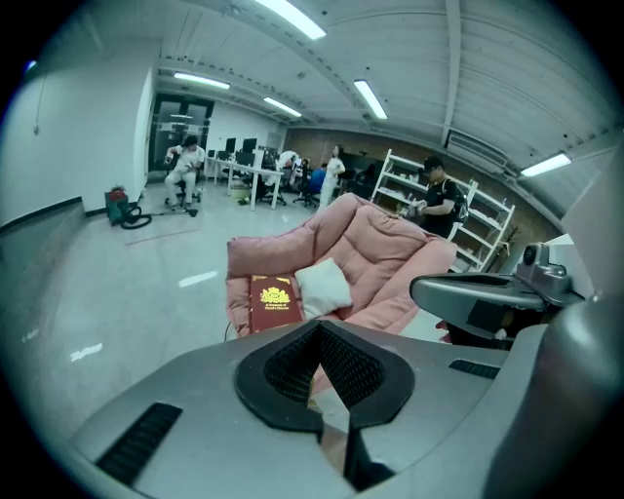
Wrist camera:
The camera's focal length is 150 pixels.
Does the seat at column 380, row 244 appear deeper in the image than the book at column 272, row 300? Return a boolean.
true
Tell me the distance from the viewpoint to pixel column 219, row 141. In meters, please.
Close to 3.460 m.
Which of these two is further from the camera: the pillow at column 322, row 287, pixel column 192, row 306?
Probably pixel column 192, row 306.
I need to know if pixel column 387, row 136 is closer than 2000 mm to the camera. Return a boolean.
false
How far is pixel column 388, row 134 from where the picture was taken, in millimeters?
The depth is 3058 mm.
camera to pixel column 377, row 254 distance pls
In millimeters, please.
614 mm.
